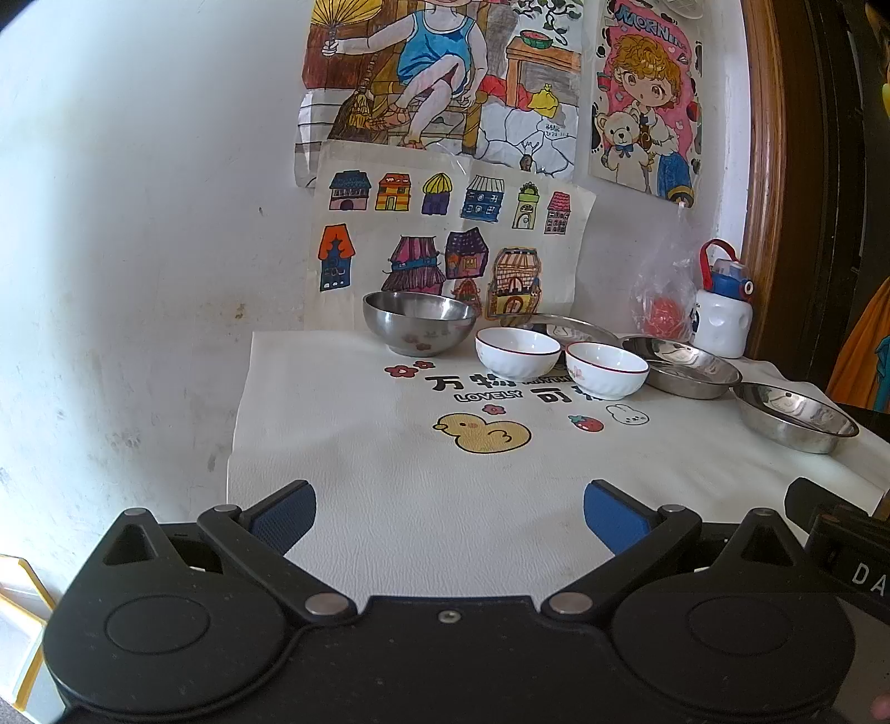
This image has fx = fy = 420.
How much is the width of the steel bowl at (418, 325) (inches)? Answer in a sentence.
The estimated width of the steel bowl at (418, 325) is 4.5 in.

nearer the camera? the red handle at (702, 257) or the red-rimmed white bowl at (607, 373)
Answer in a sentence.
Between the red handle at (702, 257) and the red-rimmed white bowl at (607, 373), the one that comes first in depth is the red-rimmed white bowl.

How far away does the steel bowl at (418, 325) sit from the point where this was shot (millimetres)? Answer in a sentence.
From where the picture was taken, the steel bowl at (418, 325) is about 415 mm away.

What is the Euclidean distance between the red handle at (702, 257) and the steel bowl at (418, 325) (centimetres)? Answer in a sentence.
The steel bowl at (418, 325) lies at a distance from the red handle at (702, 257) of about 49.5 cm.

